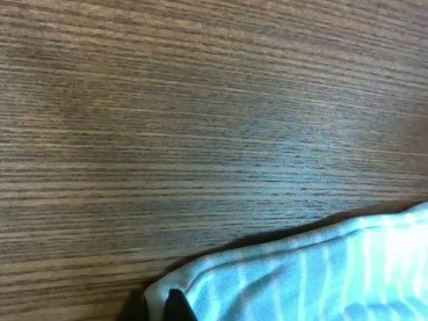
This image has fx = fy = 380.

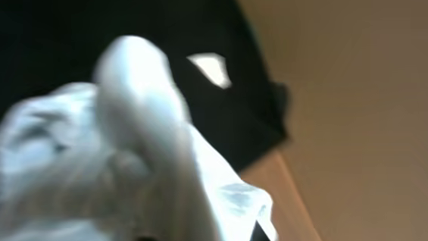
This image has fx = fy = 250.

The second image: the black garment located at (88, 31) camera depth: 0.154 meters.
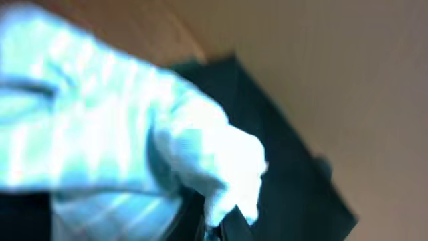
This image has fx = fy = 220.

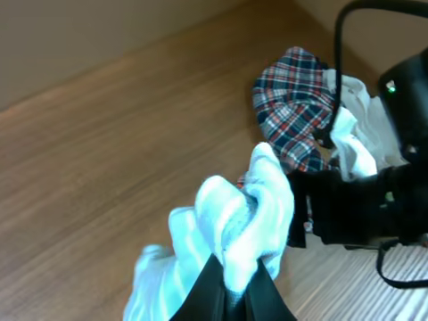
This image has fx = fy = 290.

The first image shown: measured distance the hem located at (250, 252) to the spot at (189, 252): 0.021 meters.
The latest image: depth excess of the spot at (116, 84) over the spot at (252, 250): 0.423 meters.
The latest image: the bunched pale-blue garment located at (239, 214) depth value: 0.094 meters.
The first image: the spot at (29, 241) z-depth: 0.091 meters.
